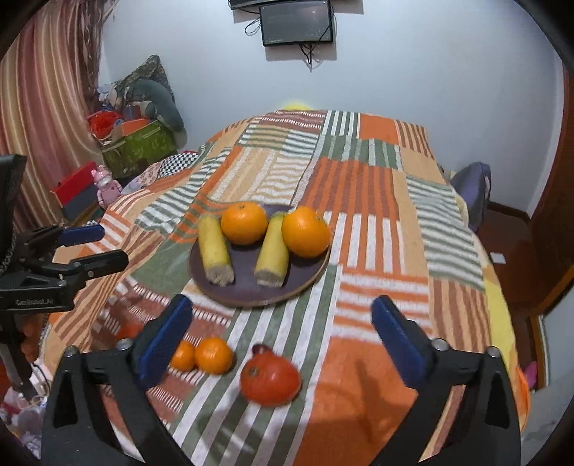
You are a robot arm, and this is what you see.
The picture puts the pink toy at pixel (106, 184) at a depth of 75 cm.
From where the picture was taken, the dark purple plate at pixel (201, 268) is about 28 cm away.
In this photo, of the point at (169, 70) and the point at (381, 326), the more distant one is the point at (169, 70).
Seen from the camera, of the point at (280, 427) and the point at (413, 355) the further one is the point at (280, 427).
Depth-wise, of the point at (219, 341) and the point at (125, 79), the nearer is the point at (219, 341).
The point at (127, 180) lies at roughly 131 cm from the camera.
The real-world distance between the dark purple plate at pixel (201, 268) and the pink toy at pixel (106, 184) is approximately 87 cm.
